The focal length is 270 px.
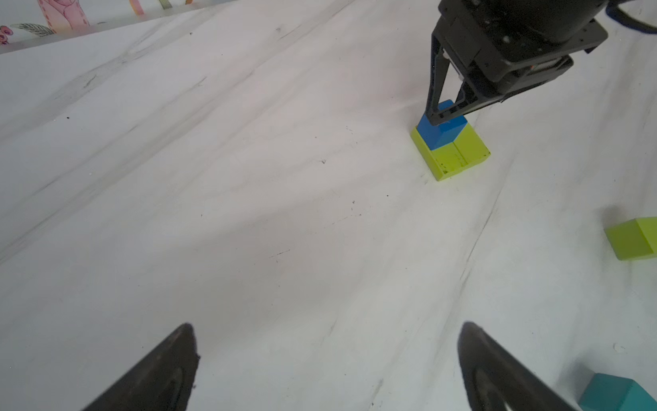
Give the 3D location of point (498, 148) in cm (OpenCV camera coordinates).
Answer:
(19.0, -6.0, 29.7)

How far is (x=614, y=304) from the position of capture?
0.245 metres

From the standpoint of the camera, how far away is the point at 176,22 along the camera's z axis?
35.2 cm

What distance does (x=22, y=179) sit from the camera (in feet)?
0.874

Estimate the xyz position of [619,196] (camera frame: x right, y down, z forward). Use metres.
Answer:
(0.306, -0.009, 0.282)

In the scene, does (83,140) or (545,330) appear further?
(83,140)

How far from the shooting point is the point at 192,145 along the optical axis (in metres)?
0.286

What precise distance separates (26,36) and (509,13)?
572mm

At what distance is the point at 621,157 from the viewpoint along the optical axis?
298 mm

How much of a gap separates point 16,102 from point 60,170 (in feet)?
0.377

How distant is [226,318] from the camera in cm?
23.0

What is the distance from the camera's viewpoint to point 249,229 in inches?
10.11

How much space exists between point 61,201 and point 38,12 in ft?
0.912

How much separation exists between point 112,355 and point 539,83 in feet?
1.221

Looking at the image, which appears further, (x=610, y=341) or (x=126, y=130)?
(x=126, y=130)

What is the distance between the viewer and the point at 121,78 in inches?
12.38

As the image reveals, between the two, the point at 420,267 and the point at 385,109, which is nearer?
the point at 420,267

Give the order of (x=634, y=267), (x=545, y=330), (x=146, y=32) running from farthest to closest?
(x=146, y=32) > (x=634, y=267) > (x=545, y=330)

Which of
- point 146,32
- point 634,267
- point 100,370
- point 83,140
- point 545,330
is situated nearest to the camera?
point 100,370

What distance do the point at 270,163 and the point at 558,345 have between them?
0.979 feet

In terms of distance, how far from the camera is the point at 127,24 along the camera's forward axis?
1.199 ft

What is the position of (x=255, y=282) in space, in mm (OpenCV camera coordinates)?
(-64, 62, 241)

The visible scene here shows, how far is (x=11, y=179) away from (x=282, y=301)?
0.296 meters
